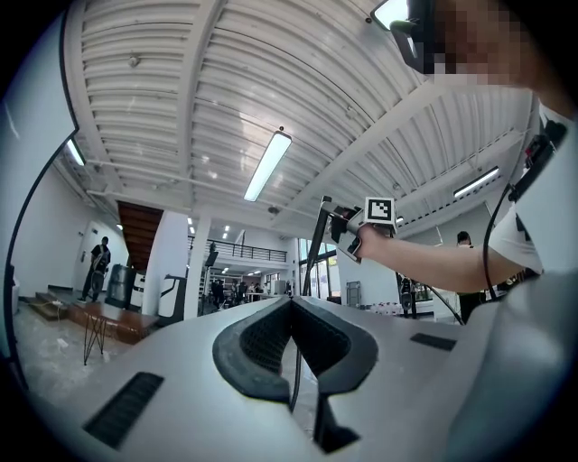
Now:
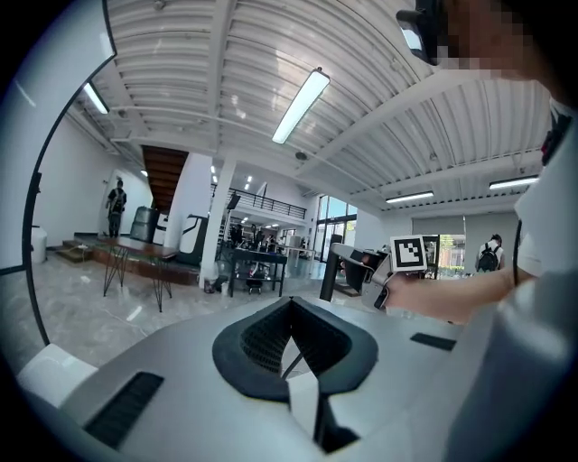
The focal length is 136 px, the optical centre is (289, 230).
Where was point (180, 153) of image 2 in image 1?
[155, 211]
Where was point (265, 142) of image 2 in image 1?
[238, 199]
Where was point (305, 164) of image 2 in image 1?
[279, 215]
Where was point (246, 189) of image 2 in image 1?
[224, 238]
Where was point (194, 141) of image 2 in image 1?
[169, 199]
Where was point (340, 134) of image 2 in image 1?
[307, 185]
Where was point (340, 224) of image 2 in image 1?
[322, 261]
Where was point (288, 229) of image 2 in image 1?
[271, 274]
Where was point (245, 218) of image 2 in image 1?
[225, 269]
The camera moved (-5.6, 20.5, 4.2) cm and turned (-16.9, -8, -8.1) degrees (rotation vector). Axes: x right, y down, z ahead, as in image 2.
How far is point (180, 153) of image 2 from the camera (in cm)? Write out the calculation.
Same point in image 1: (155, 211)
Lens distortion: too large to triangulate
Depth ≈ 248.3 cm
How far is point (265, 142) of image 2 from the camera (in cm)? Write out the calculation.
Same point in image 1: (238, 199)
Lens distortion: too large to triangulate
Depth ≈ 236.7 cm
